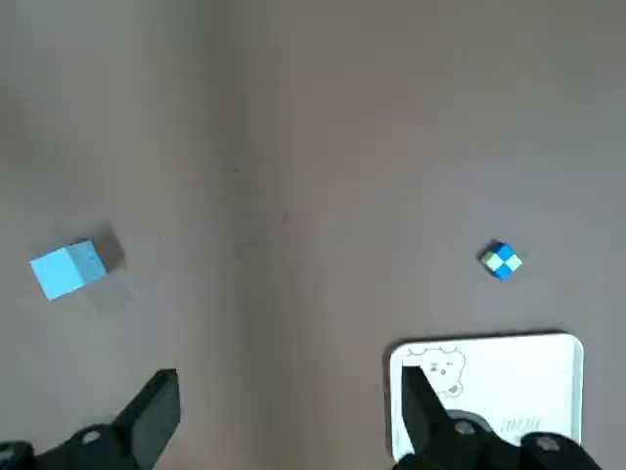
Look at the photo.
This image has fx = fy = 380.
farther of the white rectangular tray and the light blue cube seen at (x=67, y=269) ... The white rectangular tray
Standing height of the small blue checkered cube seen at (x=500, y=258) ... 1.8 centimeters
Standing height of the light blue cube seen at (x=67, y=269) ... 6.0 centimeters
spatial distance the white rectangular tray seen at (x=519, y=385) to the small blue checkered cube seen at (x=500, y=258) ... 21.8 centimeters
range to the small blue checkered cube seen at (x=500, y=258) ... 56.5 centimeters
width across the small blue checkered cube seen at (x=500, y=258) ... 5.1 centimeters
